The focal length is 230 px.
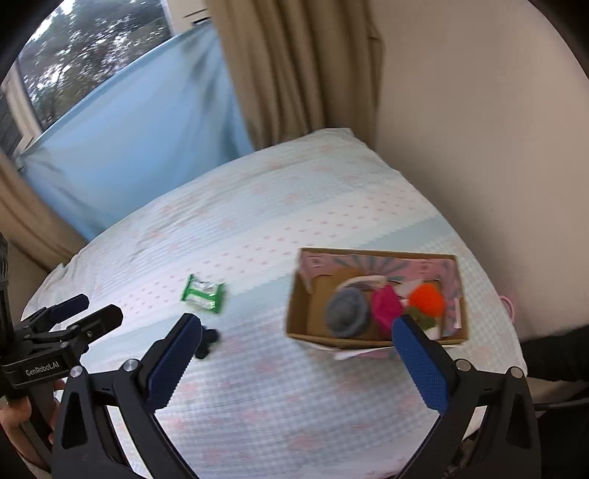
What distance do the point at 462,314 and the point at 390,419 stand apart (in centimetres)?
21.4

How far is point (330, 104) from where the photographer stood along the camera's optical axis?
2.563 feet

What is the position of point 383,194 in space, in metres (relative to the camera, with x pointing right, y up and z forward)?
(0.241, 0.157, 0.570)

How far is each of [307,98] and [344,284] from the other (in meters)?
0.733

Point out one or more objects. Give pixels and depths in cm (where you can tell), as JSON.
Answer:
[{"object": "pink cardboard box", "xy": [375, 299], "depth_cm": 36.3}, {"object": "cream wall", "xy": [478, 147]}, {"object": "blue sheet", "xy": [129, 140], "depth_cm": 69.7}, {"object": "green tissue packet", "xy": [202, 293], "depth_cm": 47.7}]

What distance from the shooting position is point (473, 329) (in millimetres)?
331

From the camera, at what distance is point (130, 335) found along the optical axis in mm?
459

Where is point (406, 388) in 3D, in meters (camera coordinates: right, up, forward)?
(0.196, -0.239, 0.308)

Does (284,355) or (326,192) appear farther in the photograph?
(326,192)

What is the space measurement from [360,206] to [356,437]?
1.696ft

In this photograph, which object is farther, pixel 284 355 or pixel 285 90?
pixel 285 90

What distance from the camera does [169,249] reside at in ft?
1.959

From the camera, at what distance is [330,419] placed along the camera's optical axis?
307 millimetres

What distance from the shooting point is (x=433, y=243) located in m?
0.460

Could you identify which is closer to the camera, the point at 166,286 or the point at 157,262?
the point at 166,286

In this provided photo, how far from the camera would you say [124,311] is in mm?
505

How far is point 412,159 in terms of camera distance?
68.1 cm

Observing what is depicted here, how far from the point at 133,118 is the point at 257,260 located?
32.77 inches
